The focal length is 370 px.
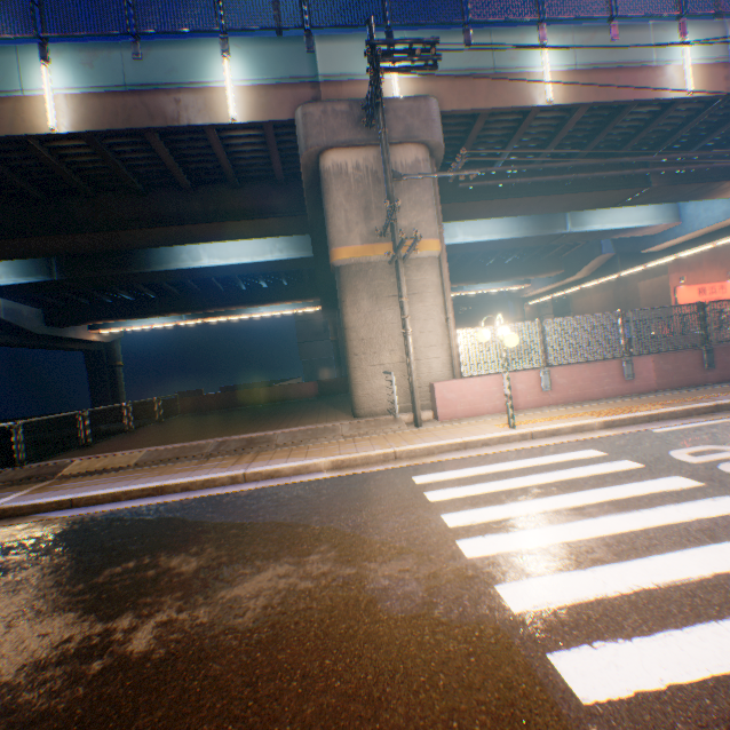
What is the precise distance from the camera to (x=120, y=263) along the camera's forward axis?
19.0m

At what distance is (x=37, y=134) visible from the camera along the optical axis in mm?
10456

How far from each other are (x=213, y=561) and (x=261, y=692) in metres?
2.00

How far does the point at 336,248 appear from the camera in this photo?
34.6 feet

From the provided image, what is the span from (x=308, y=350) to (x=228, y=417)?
121ft

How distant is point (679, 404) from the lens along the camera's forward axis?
801 centimetres

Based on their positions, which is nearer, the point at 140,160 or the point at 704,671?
the point at 704,671

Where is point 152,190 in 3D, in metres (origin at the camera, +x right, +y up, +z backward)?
(-8.13, 6.68, -14.03)

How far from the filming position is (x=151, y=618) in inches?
123

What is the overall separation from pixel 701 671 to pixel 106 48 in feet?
54.8

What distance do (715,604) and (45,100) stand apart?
16.8 metres

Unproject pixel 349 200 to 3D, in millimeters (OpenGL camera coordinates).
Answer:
(-443, 4720, -10533)

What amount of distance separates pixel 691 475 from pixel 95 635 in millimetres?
6664

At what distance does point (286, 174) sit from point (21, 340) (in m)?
28.0

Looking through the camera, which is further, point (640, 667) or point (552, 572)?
point (552, 572)

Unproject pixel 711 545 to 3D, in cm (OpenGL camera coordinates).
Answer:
(301, -157, -319)

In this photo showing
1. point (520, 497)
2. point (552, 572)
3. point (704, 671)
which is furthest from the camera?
point (520, 497)

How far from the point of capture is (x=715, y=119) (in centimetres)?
1430

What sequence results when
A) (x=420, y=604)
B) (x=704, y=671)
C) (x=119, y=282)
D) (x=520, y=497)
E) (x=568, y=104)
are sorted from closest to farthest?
1. (x=704, y=671)
2. (x=420, y=604)
3. (x=520, y=497)
4. (x=568, y=104)
5. (x=119, y=282)

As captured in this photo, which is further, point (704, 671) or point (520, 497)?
point (520, 497)

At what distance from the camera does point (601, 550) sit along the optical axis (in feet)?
10.8

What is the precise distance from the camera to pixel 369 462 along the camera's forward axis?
6964mm

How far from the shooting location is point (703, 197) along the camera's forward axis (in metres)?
18.1
